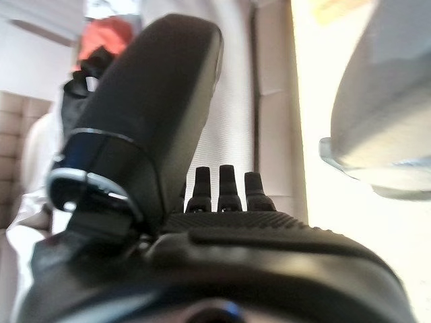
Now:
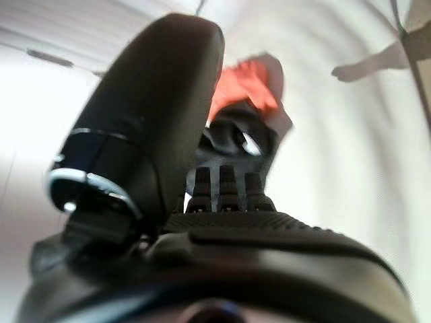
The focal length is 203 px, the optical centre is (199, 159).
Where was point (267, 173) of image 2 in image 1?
hidden
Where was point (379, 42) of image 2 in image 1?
[232, 12]
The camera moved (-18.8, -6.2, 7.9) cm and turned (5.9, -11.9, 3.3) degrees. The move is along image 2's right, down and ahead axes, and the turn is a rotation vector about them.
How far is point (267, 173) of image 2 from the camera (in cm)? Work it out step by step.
Match in image 1: hidden, so can't triangulate
Depth ≈ 39.3 cm
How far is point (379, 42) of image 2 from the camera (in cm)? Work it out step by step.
Match in image 1: (232, 12)
Lens distortion: small
Corrected for the turn = (232, 12) rotated by (-5.9, 11.9, -3.3) degrees = (266, 33)
Shift in x = 266 - 379 = -113 px
Pixels from centre = 266 - 199 = 67 px
Depth = (focal length * move right - pixels from centre * move ahead) / shift = (203 * (-18.8) - 67 * 7.9) / (-113) = (-3816.4 - 529.3) / (-113) = -4345.7 / (-113) = 38.5 cm
